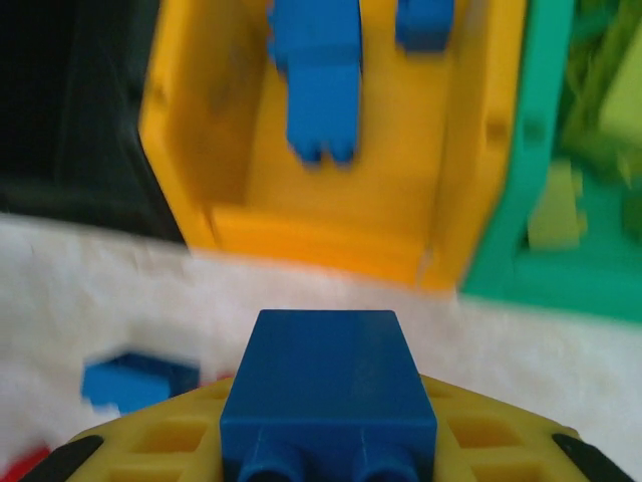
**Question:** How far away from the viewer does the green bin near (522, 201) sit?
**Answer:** About 0.119 m.

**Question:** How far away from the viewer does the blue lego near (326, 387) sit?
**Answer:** About 0.069 m.

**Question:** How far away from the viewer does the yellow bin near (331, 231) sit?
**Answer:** About 0.161 m.

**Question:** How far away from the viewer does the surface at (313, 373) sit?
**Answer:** About 0.073 m.

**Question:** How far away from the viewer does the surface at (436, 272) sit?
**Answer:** About 0.155 m.

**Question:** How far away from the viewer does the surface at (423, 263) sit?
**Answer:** About 0.156 m.

